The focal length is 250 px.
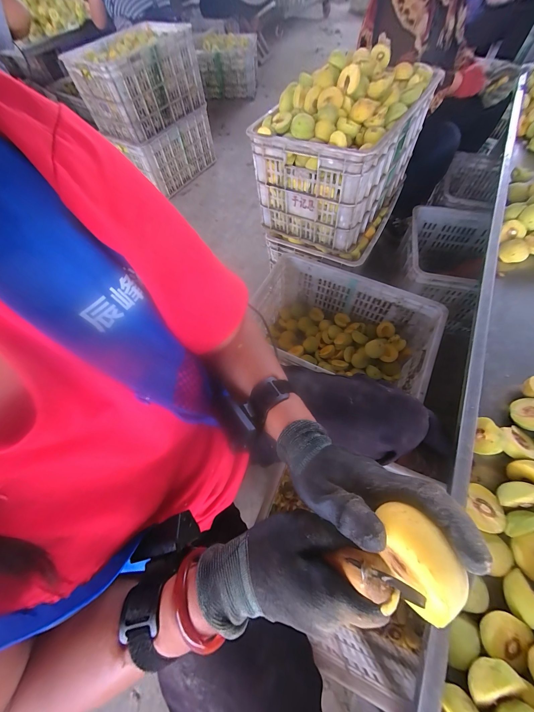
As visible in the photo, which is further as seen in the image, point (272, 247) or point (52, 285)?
point (272, 247)

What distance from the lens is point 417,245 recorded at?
40.88 inches

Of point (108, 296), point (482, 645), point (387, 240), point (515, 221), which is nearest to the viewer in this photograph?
point (108, 296)

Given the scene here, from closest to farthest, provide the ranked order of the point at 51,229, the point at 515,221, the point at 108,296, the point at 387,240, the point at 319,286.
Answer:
the point at 51,229, the point at 108,296, the point at 515,221, the point at 319,286, the point at 387,240

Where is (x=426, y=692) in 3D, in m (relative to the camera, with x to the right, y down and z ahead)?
(0.181, 0.381, 0.285)

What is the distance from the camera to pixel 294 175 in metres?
0.688

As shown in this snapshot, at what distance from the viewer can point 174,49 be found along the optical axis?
1388 millimetres

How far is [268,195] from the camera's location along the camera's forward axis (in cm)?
80.5

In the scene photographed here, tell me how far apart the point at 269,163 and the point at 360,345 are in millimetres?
611

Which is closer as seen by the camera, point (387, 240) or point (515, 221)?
point (515, 221)

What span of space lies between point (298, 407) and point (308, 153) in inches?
25.53

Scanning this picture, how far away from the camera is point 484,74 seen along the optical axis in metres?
0.938

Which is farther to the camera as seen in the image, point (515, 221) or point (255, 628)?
point (515, 221)

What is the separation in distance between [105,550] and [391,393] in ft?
1.312

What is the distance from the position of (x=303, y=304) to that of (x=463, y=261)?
2.235 ft

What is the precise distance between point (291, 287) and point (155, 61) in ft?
4.831

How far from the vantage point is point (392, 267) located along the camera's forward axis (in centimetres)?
115.5

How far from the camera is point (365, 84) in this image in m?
0.675

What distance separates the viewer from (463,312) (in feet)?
2.866

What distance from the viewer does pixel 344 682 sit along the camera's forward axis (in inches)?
15.37

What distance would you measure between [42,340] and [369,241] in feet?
3.213

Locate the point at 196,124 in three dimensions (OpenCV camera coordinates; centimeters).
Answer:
(-47.0, -153.7, 167.4)

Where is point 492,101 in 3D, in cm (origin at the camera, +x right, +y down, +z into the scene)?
(79.9, -90.2, 89.3)
